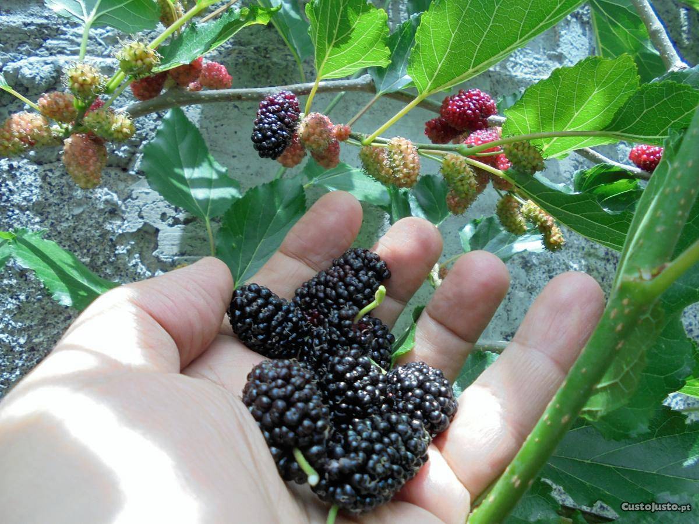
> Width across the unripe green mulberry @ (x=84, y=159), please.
0.6 inches
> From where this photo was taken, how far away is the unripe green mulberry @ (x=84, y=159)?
9.8 inches
